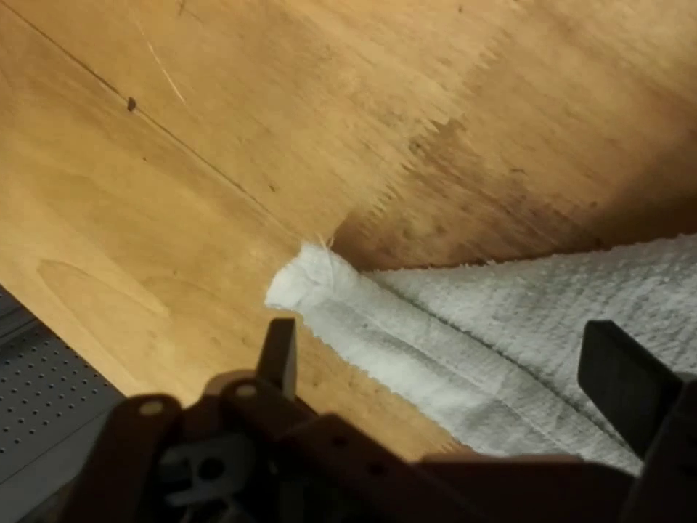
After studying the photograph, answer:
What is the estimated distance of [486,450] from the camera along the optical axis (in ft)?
0.664

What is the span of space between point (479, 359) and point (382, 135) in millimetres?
91

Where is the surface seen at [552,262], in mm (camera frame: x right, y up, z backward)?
(70, 0, -185)

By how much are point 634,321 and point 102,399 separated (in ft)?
3.258

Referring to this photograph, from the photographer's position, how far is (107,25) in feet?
0.755

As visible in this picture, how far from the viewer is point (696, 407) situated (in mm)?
110

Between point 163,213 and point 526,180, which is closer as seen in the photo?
point 526,180

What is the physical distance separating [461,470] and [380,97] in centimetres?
13.8

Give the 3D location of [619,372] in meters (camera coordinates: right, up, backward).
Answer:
(0.070, -0.029, -0.139)

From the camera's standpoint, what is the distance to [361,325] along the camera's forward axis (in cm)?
21.0

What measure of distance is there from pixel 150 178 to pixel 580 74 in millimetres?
184

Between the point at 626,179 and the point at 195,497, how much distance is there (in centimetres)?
15.3

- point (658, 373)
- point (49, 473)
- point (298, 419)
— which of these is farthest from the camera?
point (49, 473)

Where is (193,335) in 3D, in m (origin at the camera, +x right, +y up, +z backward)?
(-0.078, -0.038, -0.267)

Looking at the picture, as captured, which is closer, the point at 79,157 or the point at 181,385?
the point at 79,157

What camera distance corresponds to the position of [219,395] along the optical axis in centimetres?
11.3

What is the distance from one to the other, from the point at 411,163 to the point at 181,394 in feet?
0.593

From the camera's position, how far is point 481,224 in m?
0.191

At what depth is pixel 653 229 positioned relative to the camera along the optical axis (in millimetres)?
170

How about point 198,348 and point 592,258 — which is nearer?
point 592,258

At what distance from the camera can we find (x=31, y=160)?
27.5cm

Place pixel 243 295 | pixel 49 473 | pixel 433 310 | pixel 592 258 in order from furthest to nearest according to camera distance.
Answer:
pixel 49 473
pixel 243 295
pixel 433 310
pixel 592 258

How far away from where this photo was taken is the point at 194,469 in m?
0.111
